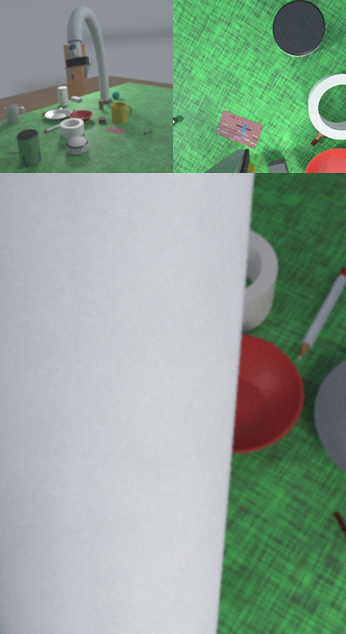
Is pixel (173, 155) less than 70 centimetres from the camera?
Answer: yes
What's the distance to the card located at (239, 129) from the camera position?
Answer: Maybe 38.6 centimetres.
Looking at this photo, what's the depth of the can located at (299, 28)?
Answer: The camera is 31.0 centimetres from the can located at (299, 28).
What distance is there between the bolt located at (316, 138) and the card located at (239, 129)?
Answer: Somewhere around 15.5 centimetres.
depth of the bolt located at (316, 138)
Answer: 33.7 centimetres from the camera.
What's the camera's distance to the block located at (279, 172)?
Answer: 35.4 centimetres.
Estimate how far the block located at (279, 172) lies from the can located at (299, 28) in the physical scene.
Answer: That's roughly 26.3 centimetres.
